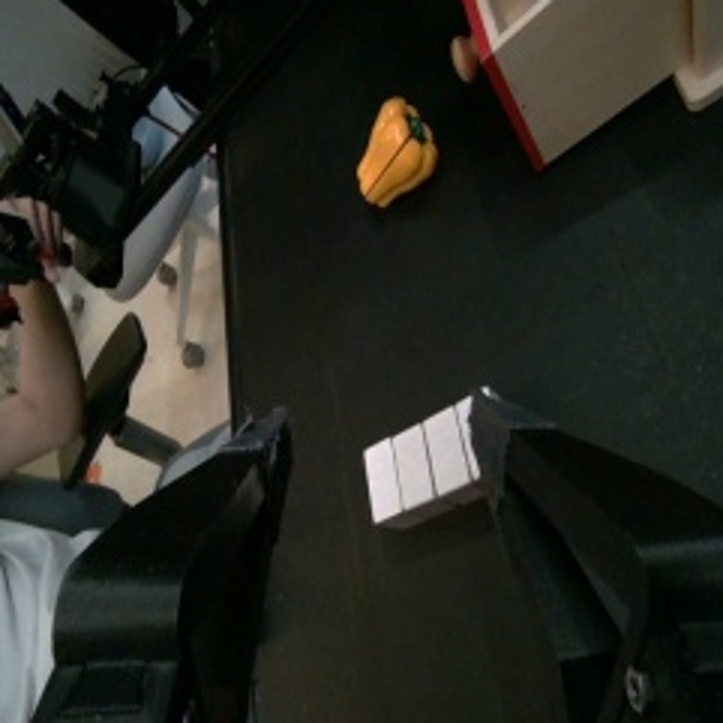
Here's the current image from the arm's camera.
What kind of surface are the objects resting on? They are resting on a dark, nearly black tabletop.
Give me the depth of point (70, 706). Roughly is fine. 66 millimetres
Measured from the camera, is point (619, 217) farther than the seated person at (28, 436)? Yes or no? No
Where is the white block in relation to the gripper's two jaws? The white block is between the gripper's two jaws, next to the right one.
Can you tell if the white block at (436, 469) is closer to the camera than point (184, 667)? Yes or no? No
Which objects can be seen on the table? A yellow-orange toy pepper, a segmented white block, and a pale wooden box-like item with a red edge and round knob.
